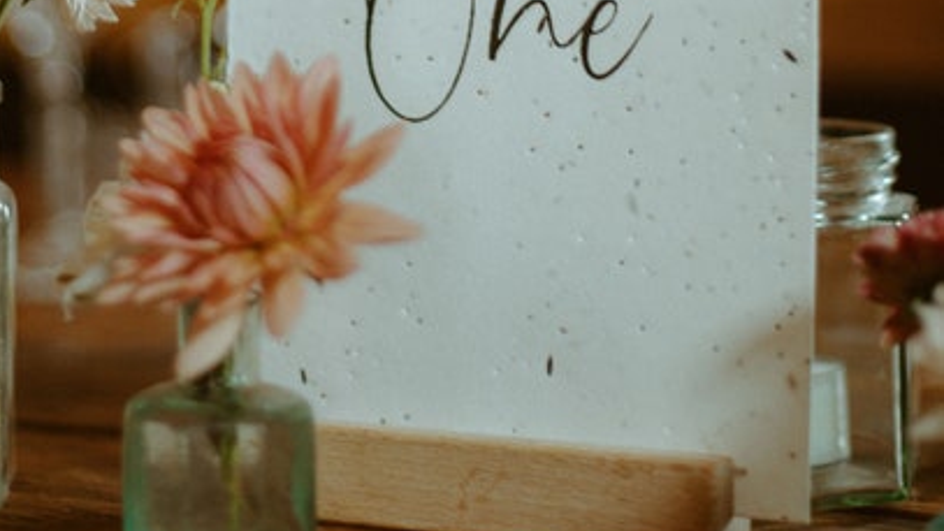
Q1. In this picture, how far from the camera is the green tinted glass vase at pixel column 219, row 483?
A1. By my estimate, the green tinted glass vase at pixel column 219, row 483 is 62.5 cm from the camera.

Q2. Could you estimate how far the wooden card stand at pixel column 532, row 495 is from the camera?
A2. The wooden card stand at pixel column 532, row 495 sits 67.7 cm from the camera.

Q3. Tell me the distance from the camera to the spot at pixel column 734, row 441.
A3. The depth of the spot at pixel column 734, row 441 is 67.5 cm.

Q4. Can you tell how far the table number card at pixel column 557, row 1 is from the camera?
A4. Measured from the camera, the table number card at pixel column 557, row 1 is 69.7 cm away.

Q5. closest to cam between the spot at pixel column 205, row 253 and the spot at pixel column 838, row 304?
A5. Of the spot at pixel column 205, row 253 and the spot at pixel column 838, row 304, the one in front from the camera's view is the spot at pixel column 205, row 253.

Q6. The small glass vase with flower at pixel column 235, row 253 from the table number card at pixel column 557, row 1, distance?
A6. A straight line from the small glass vase with flower at pixel column 235, row 253 to the table number card at pixel column 557, row 1 would be 11.5 cm long.

